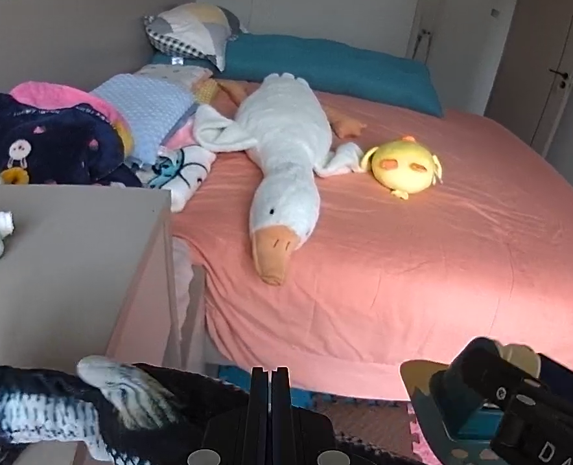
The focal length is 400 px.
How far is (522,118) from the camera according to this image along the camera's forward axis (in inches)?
99.48

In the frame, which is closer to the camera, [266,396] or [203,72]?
[266,396]

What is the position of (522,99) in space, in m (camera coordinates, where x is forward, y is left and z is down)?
(2.527, -1.760, -1.066)

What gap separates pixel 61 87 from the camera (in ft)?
2.070

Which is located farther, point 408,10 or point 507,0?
point 507,0

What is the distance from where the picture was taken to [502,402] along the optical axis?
12.8 cm

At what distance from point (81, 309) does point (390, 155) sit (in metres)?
0.952

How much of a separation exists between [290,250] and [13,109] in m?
0.561

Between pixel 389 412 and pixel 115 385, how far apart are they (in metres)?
1.038

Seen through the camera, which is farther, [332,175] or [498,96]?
[498,96]

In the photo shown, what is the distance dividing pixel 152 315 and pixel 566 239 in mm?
1235

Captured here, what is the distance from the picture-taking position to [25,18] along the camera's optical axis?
68.2 centimetres

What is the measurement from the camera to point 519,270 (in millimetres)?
881

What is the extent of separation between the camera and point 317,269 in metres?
0.794

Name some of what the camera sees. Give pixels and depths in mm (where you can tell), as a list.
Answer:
- grey cabinet [45, 282]: 253 mm
- blue-and-white plush fish [45, 399]

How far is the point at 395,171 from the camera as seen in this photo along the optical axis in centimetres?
104.2

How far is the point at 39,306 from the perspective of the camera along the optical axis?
235 mm

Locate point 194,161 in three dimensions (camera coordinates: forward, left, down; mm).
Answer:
(902, 210, -168)
